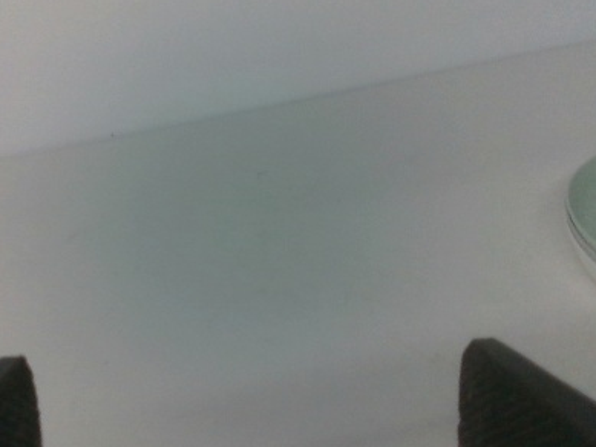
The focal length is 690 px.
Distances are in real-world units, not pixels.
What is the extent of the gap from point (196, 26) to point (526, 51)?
329 millimetres

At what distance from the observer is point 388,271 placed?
44.1cm

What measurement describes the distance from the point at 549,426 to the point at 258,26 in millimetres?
577

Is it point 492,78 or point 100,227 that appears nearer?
point 100,227

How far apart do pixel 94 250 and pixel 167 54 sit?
0.706 ft

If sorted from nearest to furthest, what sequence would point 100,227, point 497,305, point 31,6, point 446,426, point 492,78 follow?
point 446,426 < point 497,305 < point 100,227 < point 31,6 < point 492,78

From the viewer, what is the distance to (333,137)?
611 millimetres

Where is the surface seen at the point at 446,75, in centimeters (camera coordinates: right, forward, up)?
(14.4, 69.4, 14.4)

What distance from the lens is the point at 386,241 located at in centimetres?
47.0

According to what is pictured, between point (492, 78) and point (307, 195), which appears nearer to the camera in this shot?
point (307, 195)

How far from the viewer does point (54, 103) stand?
24.25 inches

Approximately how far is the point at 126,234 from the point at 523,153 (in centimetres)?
30.6

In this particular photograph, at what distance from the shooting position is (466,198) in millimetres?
502

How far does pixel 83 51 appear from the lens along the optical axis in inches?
23.54

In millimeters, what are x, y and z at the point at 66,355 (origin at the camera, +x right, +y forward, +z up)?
(-137, 402, -79)

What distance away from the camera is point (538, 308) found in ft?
1.313

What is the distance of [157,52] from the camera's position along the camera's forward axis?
61.6cm

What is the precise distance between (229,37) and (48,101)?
174 mm

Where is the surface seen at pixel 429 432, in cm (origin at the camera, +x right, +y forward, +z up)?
(6.1, 33.5, -9.8)

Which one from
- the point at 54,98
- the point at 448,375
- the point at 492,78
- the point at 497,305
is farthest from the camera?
the point at 492,78

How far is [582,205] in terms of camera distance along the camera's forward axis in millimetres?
454

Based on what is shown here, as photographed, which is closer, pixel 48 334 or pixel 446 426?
pixel 446 426
